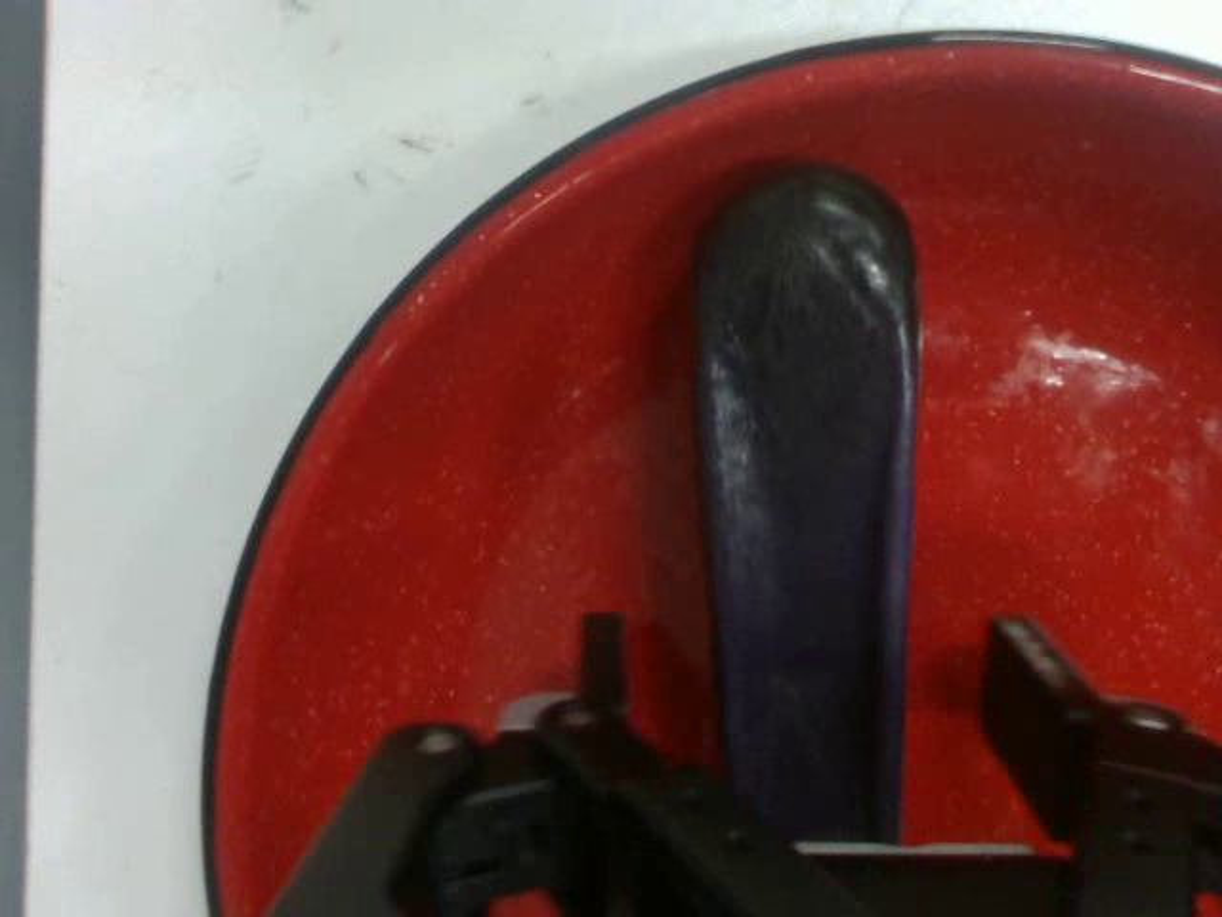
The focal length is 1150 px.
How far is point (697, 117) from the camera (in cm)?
19.8
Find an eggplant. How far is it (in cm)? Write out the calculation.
Location: (806, 497)
Opposite edges: (807, 165), (807, 837)
Apparent span = 837 - 165 = 672 px
Real span ~ 11.3 cm
Distance from the camera = focal length * real span / apparent span = 1150 * 11.3 / 672 = 19.3 cm
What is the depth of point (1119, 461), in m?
0.216
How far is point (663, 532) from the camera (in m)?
0.228
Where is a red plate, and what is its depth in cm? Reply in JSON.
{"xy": [480, 461], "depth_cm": 22.7}
